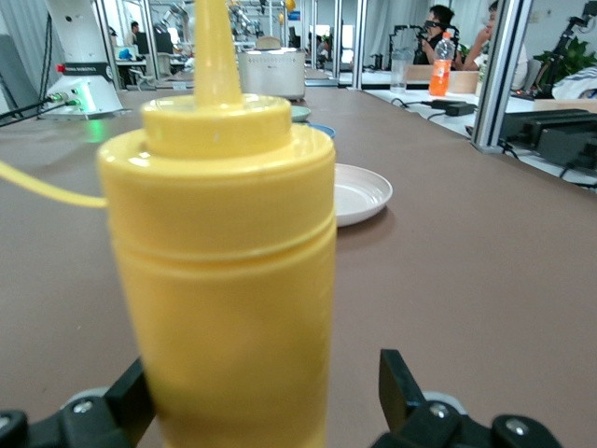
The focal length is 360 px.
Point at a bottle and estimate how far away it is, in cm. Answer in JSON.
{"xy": [218, 272], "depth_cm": 8.1}
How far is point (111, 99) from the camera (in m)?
1.105
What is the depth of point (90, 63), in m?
1.041
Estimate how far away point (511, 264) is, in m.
0.338
